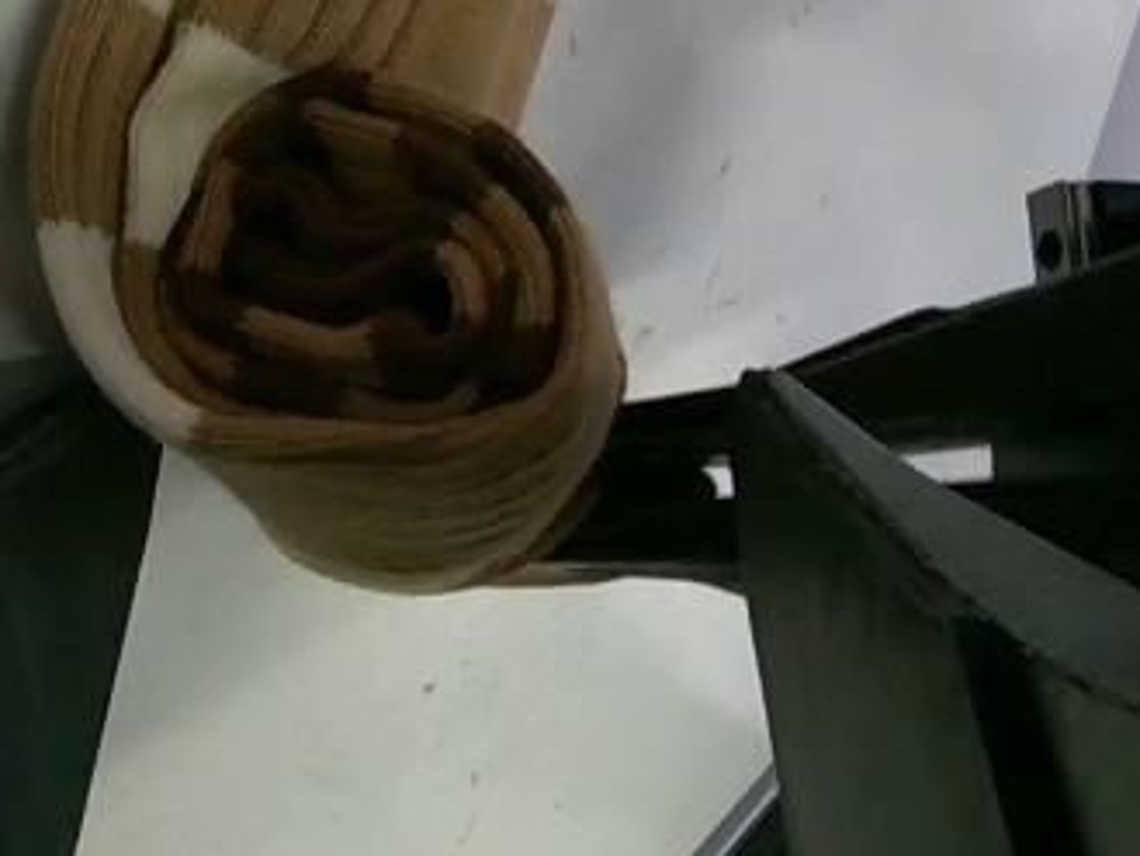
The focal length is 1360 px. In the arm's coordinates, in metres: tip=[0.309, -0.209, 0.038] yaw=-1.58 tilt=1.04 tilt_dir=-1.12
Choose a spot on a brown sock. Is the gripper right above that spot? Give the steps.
Brown sock: at (365, 261)
Spot straight below the gripper: (232, 308)
Offset right in the picture: about -0.007 m, after correcting for the viewing angle (in raw pixels, the point is right of the landing spot)
Offset up in the picture: about 0.018 m
Picture right, in the arm's axes = (cos(yaw), sin(yaw)) = (cos(-1.58), sin(-1.58)) = (-0.009, -1.000)
Picture up, in the arm's axes = (-sin(yaw), cos(yaw)) = (1.000, -0.009)
Move = offset right * picture right + offset up * picture up = -0.007 * (-0.009, -1.000) + 0.018 * (1.000, -0.009) = (0.018, 0.007) m
Goal = tip + move = (0.309, -0.209) + (0.018, 0.007) = (0.327, -0.202) m
Length of the move = sqrt(0.018^2 + 0.007^2) = 0.019 m
Lined up (within 0.02 m)? 0.019 < 0.02, so yes
